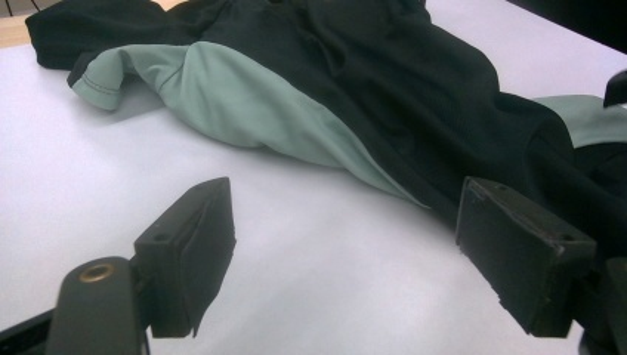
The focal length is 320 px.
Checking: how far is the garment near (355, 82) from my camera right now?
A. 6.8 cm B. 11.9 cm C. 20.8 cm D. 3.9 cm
C
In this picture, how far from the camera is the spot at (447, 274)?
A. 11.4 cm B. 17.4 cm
B
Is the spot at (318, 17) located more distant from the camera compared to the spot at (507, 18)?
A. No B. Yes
A
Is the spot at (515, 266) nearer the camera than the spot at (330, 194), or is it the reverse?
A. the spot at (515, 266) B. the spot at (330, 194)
A
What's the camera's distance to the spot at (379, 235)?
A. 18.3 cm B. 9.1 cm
A
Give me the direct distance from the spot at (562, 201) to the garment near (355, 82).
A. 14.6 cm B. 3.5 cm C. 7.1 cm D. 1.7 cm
A
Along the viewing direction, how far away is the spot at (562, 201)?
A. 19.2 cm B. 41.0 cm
A
